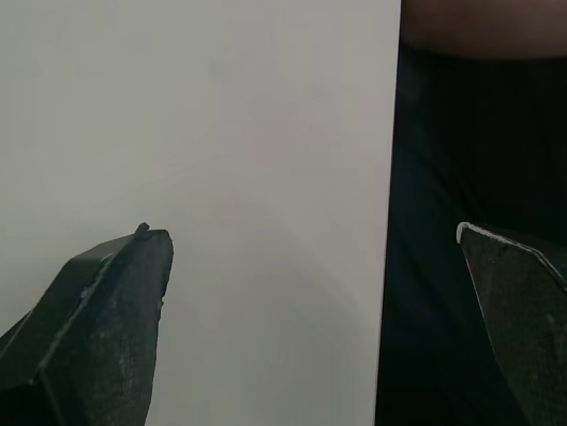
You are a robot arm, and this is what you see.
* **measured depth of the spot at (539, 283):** 0.069 m
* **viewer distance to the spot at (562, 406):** 0.064 m
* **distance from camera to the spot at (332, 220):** 0.140 m
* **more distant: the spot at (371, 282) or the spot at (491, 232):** the spot at (371, 282)
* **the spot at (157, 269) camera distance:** 0.087 m
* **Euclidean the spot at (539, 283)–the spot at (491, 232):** 0.020 m
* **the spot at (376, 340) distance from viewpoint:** 0.127 m
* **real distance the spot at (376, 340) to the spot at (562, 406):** 0.065 m
